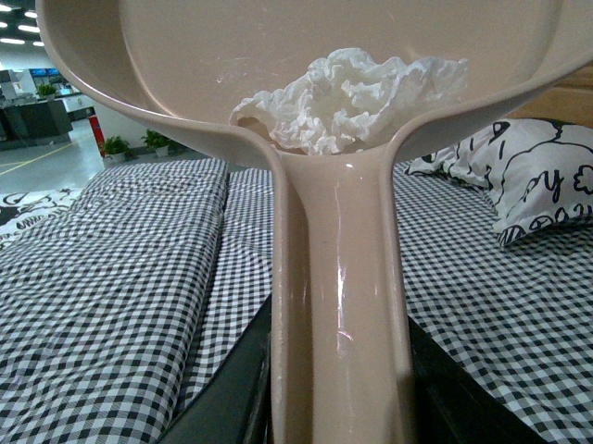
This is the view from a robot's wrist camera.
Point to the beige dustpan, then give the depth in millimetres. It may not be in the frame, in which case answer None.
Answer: (184, 56), 175 millimeters
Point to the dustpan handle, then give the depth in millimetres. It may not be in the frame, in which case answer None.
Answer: (339, 277), 88 millimeters
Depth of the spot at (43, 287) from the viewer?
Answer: 661 millimeters
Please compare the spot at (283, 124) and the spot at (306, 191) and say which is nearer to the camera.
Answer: the spot at (306, 191)
